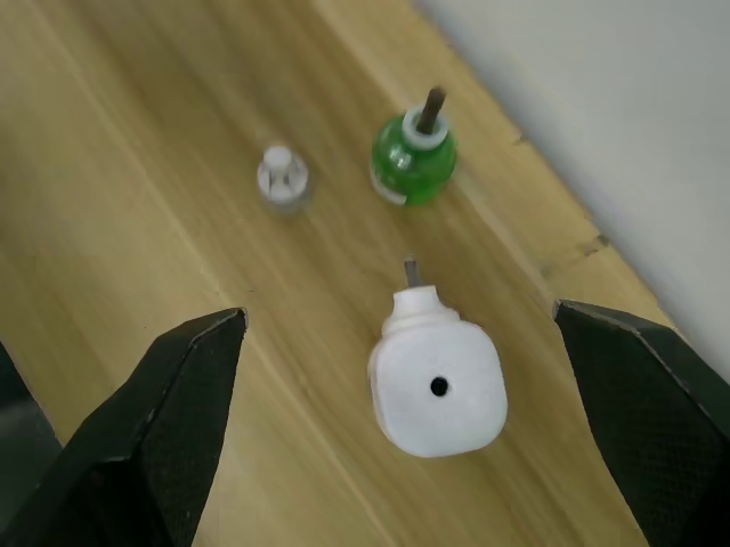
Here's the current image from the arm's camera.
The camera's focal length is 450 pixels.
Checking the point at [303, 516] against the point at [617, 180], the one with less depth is the point at [303, 516].
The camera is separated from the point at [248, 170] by 22 centimeters.
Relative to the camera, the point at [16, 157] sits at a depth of 21 centimeters.
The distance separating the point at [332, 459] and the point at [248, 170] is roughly 14 centimeters.
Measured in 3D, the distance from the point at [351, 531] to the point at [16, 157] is 24 centimeters.
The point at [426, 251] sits 22 centimeters from the camera.
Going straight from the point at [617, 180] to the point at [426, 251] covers 12 centimeters.
